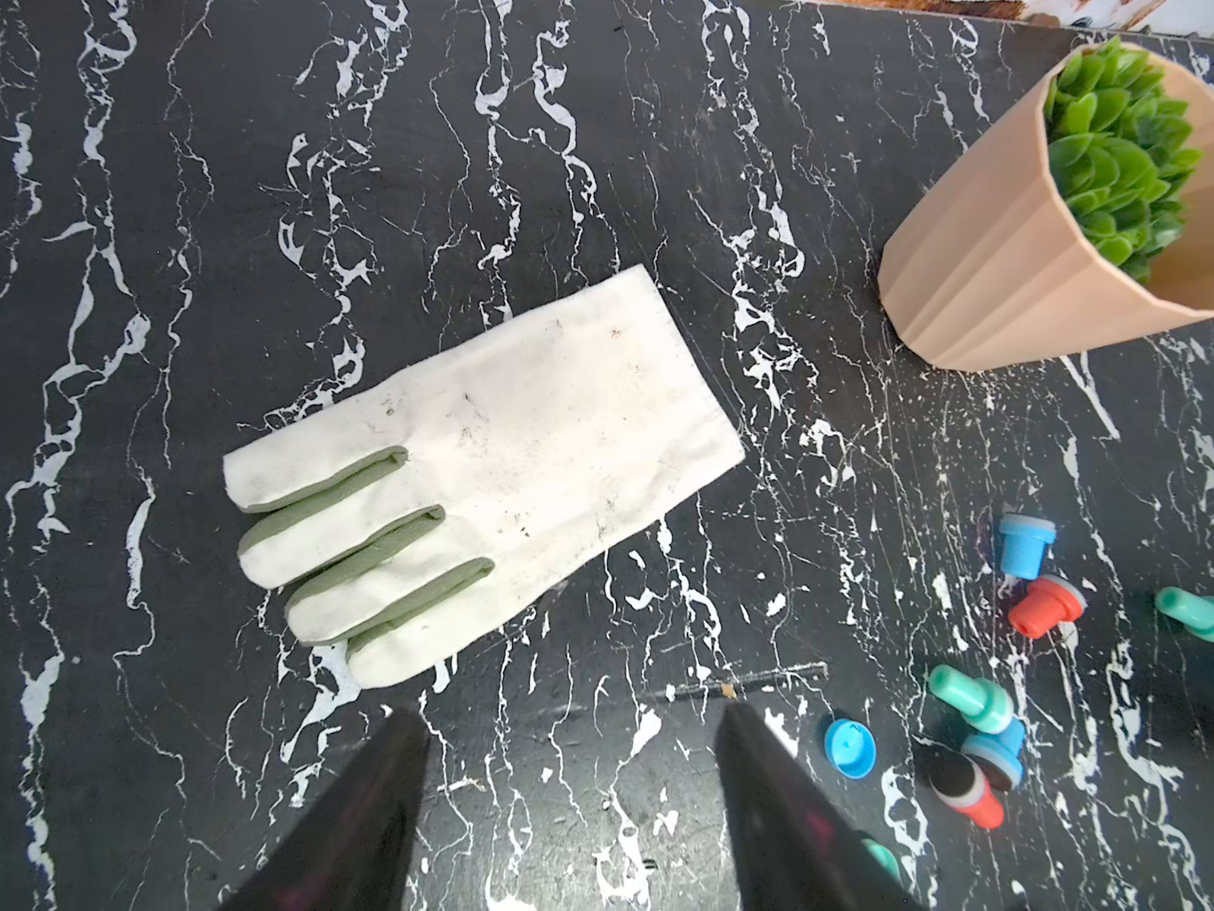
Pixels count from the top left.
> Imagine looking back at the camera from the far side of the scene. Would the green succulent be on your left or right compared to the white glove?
Left
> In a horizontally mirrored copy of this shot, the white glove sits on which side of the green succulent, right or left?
Right
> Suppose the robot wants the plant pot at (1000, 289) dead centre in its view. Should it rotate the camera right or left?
Right
